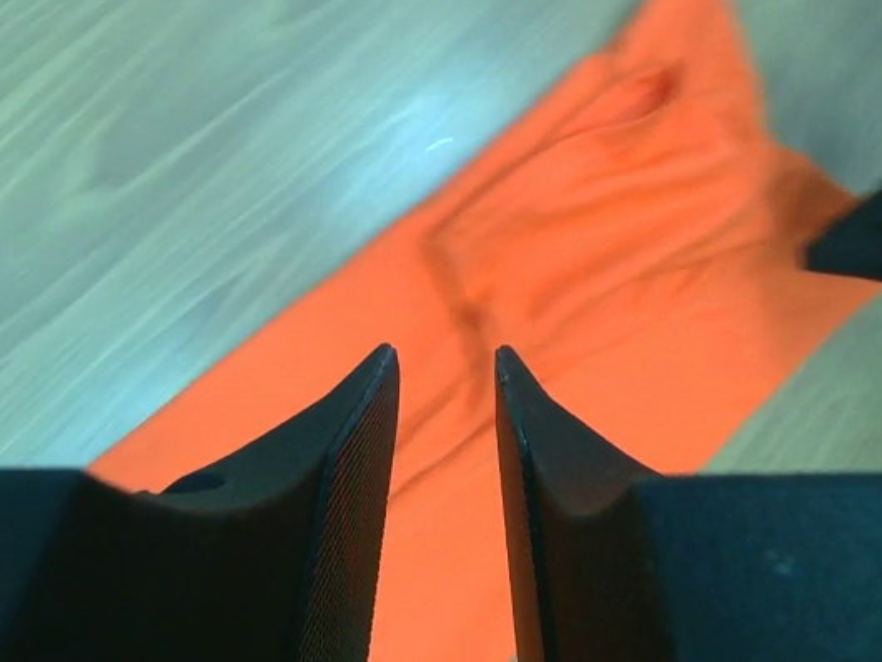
The approach-axis offset between the TCP and the orange cloth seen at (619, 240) is 14 cm.
With the gripper as reference, the orange cloth sits to the right.
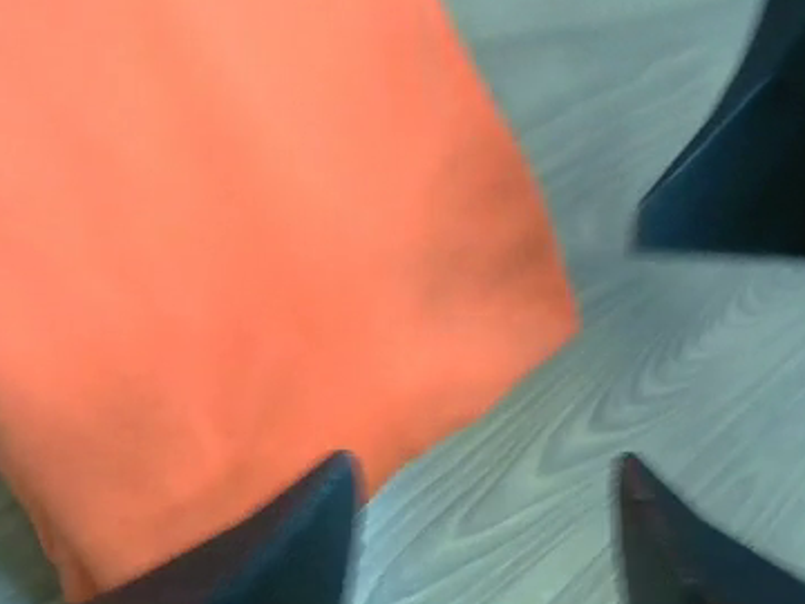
The approach-axis offset between the TCP and the orange cloth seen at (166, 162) is 10 cm.
With the gripper as reference, the orange cloth sits to the left.
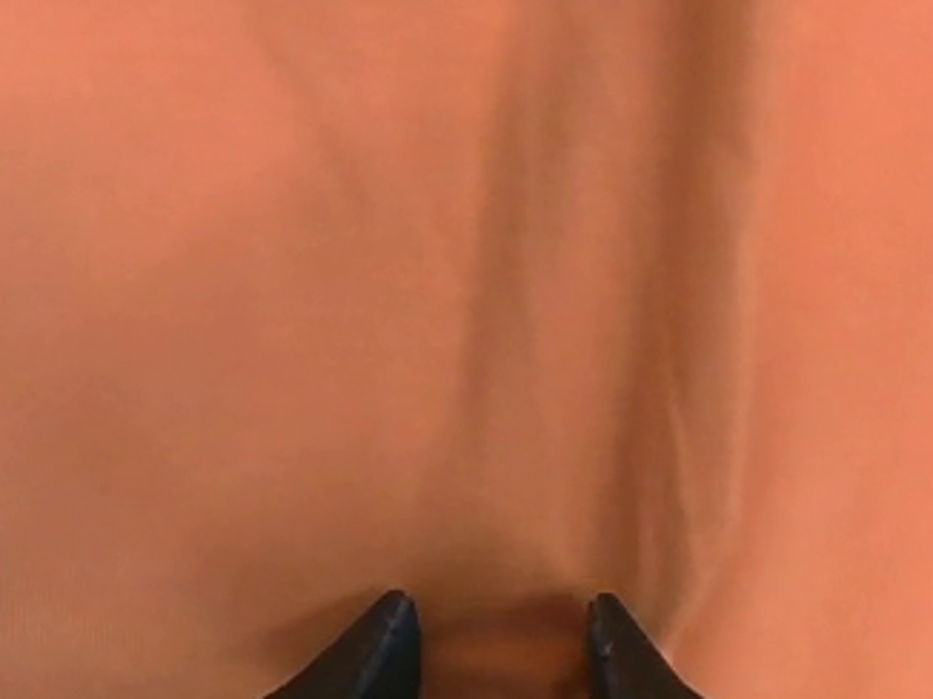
The approach-axis offset between the TCP and the orange cloth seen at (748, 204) is 4 cm.
With the gripper as reference, the orange cloth sits to the right.
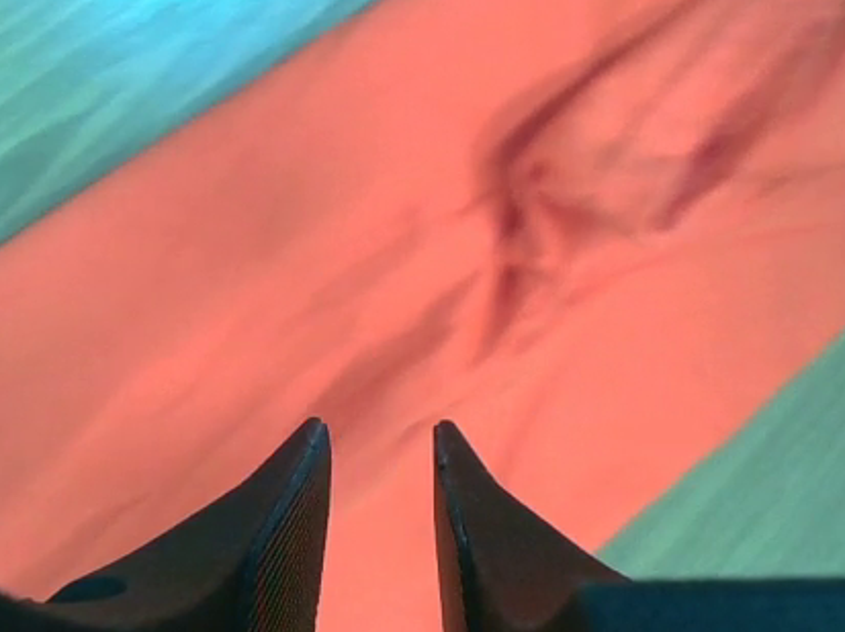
The approach-axis offset between the TCP and the orange cloth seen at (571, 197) is 10 cm.
With the gripper as reference, the orange cloth sits to the right.
